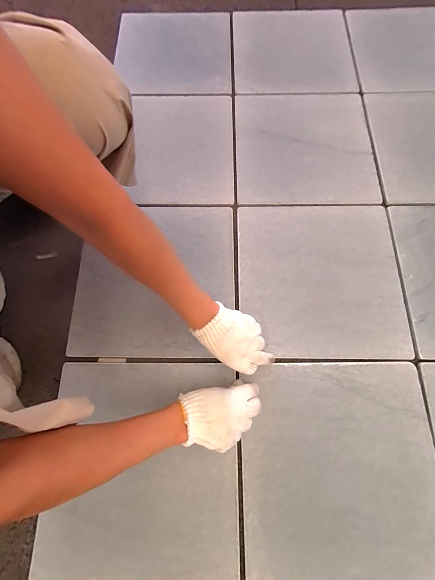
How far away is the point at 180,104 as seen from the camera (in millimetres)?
592

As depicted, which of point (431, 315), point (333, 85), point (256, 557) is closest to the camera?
point (256, 557)

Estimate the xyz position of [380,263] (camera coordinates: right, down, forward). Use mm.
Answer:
(311, -52, 481)

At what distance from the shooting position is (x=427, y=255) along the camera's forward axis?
1.610 ft

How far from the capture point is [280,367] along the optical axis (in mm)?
437

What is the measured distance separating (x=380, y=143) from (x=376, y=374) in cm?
50.5

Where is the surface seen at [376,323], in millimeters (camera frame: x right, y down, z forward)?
(284, 60, 453)

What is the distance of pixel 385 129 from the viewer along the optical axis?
571 millimetres

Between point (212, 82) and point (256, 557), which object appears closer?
point (256, 557)

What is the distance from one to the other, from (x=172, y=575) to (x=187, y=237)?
52.9 centimetres

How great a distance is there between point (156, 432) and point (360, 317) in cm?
38.6

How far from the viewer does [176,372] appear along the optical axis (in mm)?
433

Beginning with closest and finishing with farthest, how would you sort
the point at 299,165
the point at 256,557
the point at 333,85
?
the point at 256,557, the point at 299,165, the point at 333,85

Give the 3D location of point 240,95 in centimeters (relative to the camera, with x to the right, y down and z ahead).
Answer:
(5.3, -47.4, 59.1)

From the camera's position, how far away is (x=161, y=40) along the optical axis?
65.5 centimetres

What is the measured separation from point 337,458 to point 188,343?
11.82 inches

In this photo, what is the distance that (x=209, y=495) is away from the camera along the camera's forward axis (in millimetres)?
385

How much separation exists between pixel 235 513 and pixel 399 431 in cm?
29.1

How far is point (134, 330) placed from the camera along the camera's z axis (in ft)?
1.47

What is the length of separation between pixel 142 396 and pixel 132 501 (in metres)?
0.15

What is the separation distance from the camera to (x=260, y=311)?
1.505 ft

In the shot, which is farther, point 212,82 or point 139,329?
point 212,82

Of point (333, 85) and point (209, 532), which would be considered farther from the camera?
point (333, 85)
